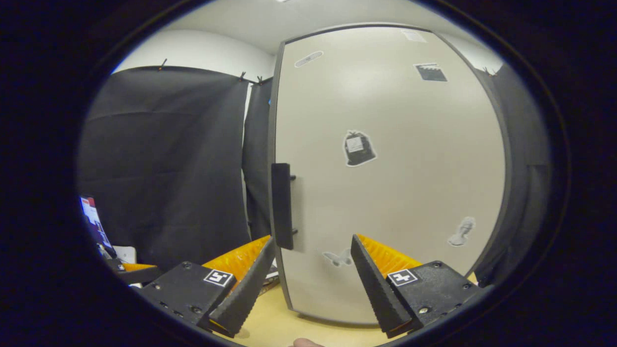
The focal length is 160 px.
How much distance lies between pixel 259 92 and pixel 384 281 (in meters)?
1.293

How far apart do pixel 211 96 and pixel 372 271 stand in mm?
1257

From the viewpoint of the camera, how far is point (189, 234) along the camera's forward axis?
0.760 metres

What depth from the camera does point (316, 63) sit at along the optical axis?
0.805 feet

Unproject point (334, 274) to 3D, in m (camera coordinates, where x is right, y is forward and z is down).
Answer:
(0.042, 0.212, 0.188)

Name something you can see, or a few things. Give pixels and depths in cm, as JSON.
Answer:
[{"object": "handle", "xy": [282, 206], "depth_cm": 23.8}]

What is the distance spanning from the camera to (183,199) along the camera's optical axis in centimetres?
78.3

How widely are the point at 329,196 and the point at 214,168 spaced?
80.9 cm

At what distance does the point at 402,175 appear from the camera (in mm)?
168

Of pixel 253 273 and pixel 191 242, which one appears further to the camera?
pixel 191 242

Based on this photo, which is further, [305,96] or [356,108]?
[305,96]

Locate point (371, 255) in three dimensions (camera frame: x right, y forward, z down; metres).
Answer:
(0.047, 0.100, 0.071)

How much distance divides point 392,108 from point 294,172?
0.598 feet

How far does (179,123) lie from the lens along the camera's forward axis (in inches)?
33.20

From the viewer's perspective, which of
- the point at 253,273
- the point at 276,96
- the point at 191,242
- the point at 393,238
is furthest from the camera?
the point at 191,242

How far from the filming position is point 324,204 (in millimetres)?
227

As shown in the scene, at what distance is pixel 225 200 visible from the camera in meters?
0.810

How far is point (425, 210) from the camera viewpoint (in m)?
0.148
